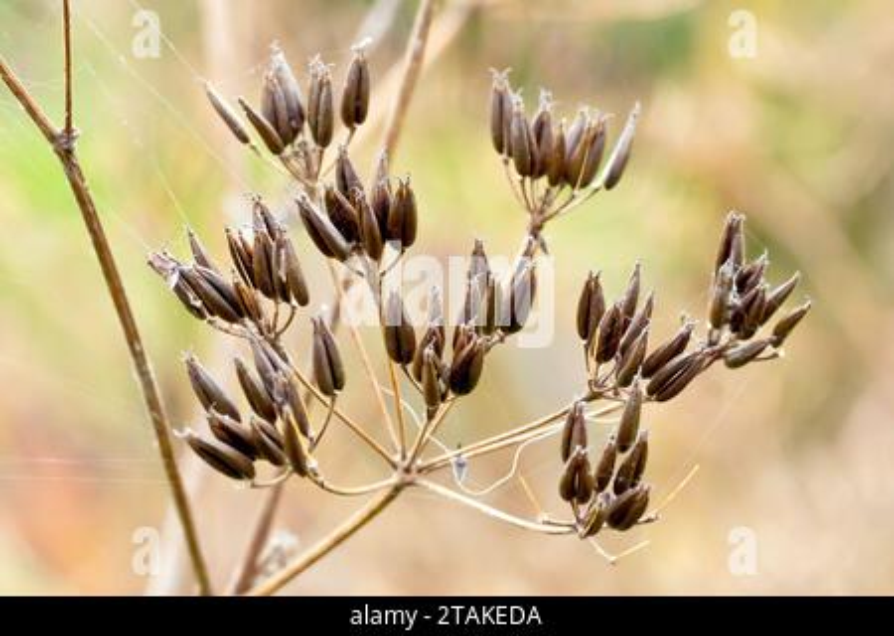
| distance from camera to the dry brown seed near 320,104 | 7.6 inches. |
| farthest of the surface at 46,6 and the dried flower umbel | The surface at 46,6. |
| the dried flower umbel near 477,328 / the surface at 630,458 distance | 0.7 inches. |
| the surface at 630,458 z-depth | 7.1 inches. |
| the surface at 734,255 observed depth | 7.4 inches. |
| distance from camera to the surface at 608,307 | 7.4 inches. |
